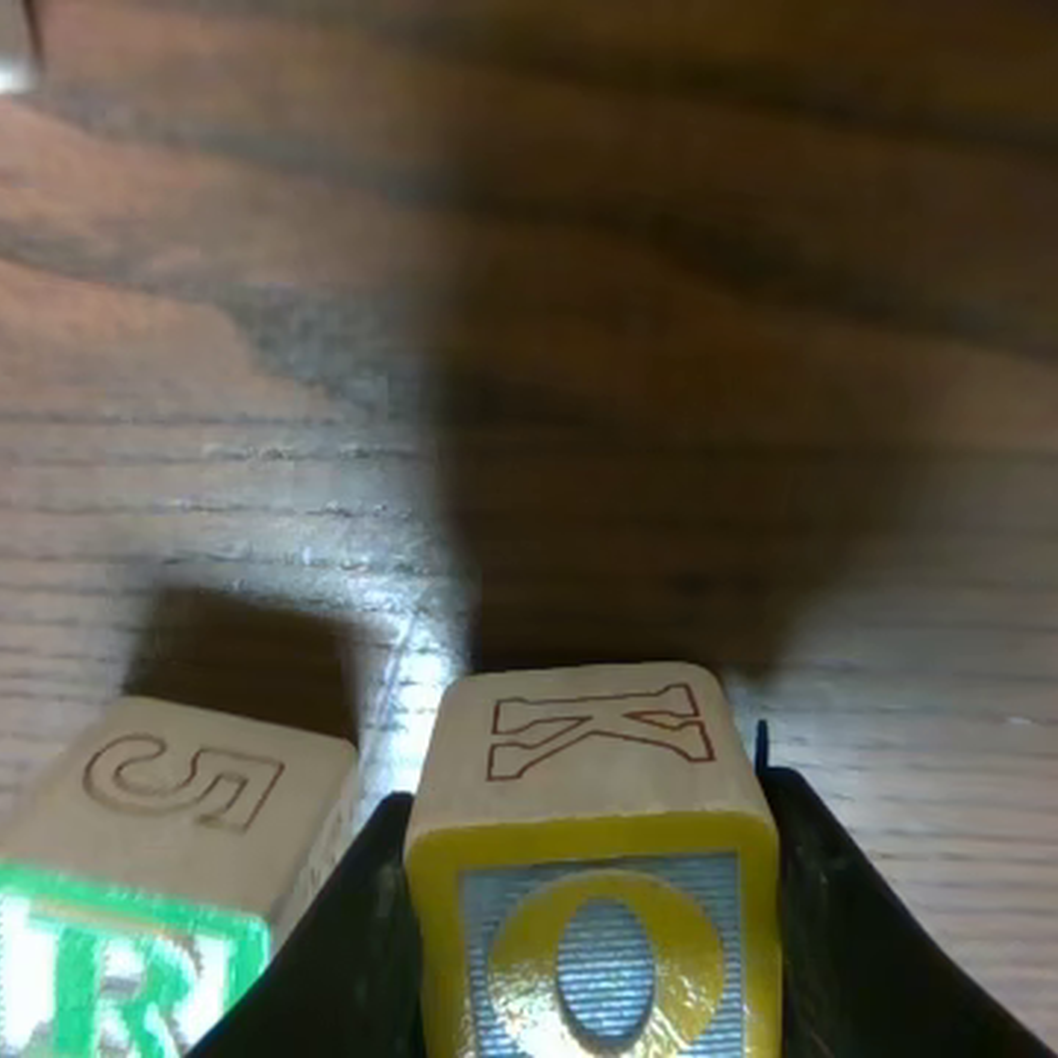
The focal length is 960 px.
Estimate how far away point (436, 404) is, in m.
0.101
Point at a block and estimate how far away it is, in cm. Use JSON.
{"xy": [592, 836], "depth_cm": 7.8}
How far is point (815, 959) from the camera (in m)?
0.069
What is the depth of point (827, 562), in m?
0.104
